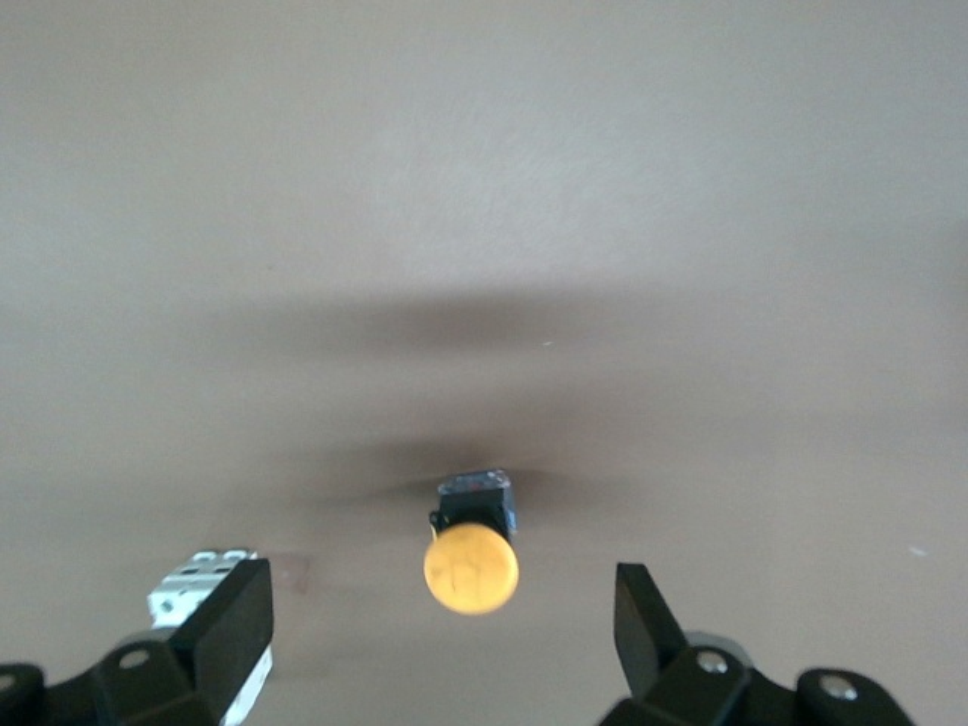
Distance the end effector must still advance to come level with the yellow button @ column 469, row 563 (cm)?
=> Roughly 7.6 cm ahead of the tips.
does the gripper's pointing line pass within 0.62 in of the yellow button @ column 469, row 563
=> No.
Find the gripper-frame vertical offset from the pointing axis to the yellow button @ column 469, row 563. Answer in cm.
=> It's 3.1 cm down.
